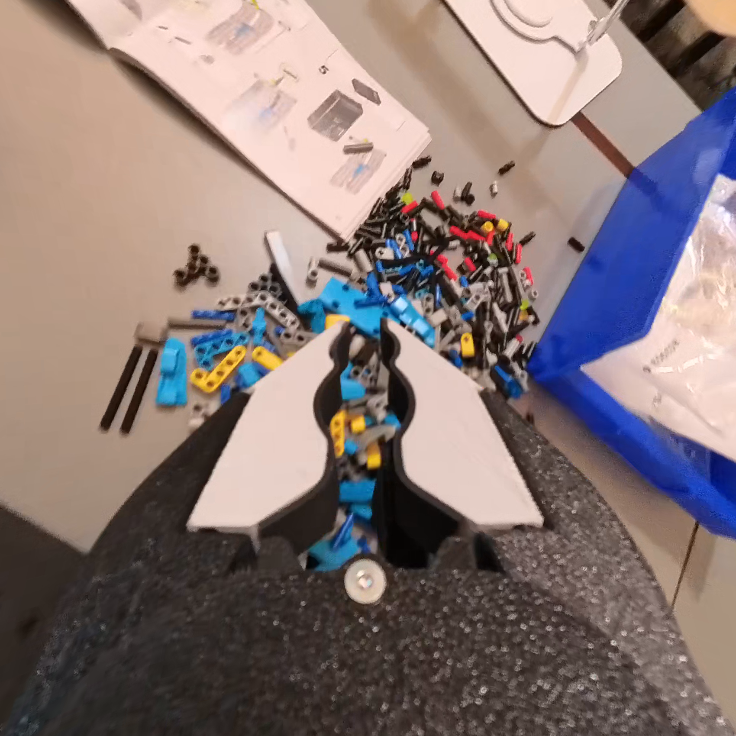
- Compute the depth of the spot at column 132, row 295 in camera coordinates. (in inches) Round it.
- 8 in
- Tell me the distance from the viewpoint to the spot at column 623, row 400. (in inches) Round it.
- 10 in
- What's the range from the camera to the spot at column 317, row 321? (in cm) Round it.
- 22 cm
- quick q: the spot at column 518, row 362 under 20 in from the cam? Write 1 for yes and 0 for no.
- 1
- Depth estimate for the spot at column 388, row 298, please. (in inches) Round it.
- 10 in
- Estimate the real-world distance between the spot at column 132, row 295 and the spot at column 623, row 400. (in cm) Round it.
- 34 cm
